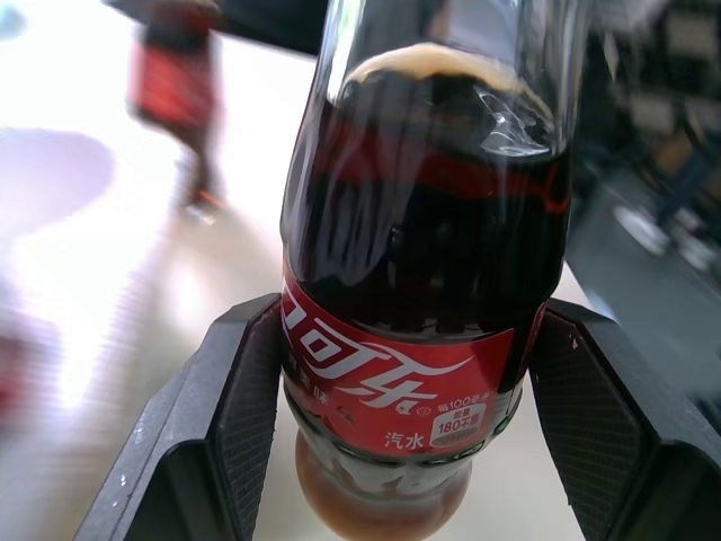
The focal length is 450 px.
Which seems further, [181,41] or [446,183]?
[181,41]

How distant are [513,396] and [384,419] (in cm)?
2.6

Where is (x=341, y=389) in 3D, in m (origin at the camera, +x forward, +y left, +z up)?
(0.076, 0.003, -0.020)

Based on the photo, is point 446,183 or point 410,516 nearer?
point 446,183

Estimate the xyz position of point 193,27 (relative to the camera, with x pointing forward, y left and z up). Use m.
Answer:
(0.219, 0.083, 0.122)

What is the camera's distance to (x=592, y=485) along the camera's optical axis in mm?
69

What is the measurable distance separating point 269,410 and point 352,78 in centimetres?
6.0

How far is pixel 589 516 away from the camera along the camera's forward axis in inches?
2.74

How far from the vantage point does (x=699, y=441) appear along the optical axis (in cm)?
5.7

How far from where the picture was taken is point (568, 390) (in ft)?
0.251

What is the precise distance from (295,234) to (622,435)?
0.188 ft

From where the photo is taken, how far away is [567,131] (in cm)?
6.8

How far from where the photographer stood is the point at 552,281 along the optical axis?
73mm

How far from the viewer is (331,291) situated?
0.232 feet

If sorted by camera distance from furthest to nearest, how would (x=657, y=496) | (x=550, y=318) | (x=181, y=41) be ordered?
(x=181, y=41) → (x=550, y=318) → (x=657, y=496)

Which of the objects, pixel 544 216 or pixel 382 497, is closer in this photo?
pixel 544 216

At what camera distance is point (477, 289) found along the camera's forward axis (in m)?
0.066

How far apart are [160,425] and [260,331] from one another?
24 mm

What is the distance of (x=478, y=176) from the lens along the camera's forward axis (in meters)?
0.064

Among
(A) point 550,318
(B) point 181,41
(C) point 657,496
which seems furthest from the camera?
(B) point 181,41

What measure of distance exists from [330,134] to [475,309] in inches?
1.36

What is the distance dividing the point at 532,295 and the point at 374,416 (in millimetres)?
33

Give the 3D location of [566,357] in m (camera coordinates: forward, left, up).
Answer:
(0.078, -0.036, -0.015)
